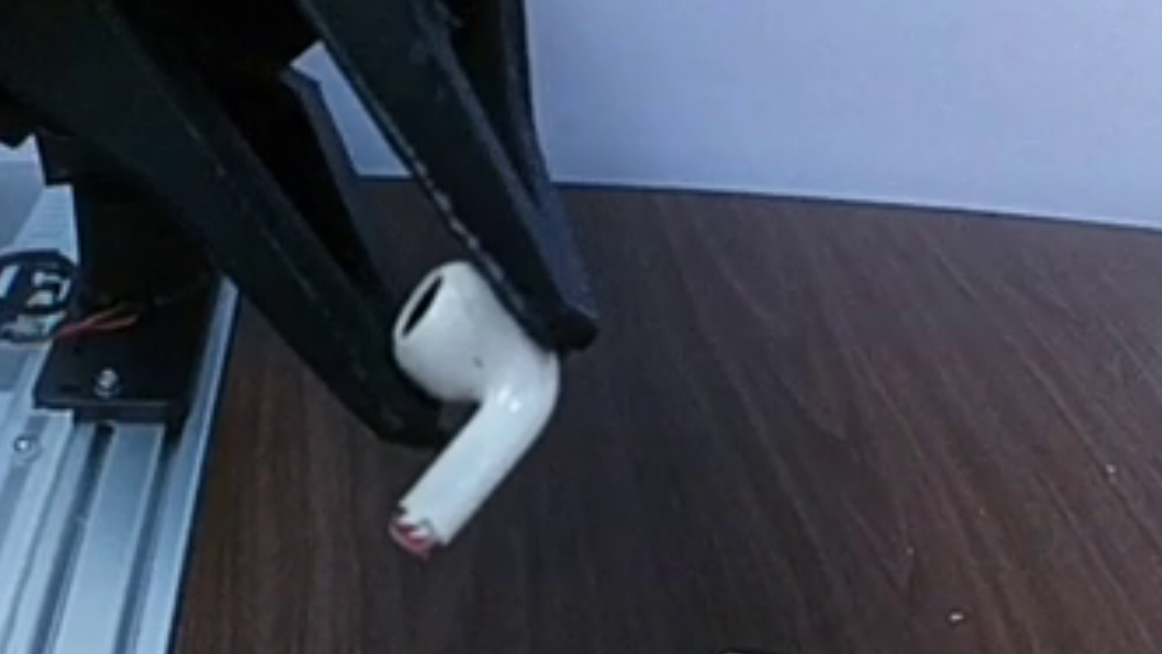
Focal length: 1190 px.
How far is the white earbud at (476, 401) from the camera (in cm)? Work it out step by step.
Real size ~ 2.4 cm
Endpoints: (474, 513), (479, 272)
Size in pixels = sqrt((479 - 474)**2 + (513 - 272)**2) = 241 px
Distance from the camera = focal length * real size / size in pixels = 1190 * 2.4 / 241 = 11.9 cm
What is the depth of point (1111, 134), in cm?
79.1
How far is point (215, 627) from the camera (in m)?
0.39
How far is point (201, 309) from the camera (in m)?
0.53
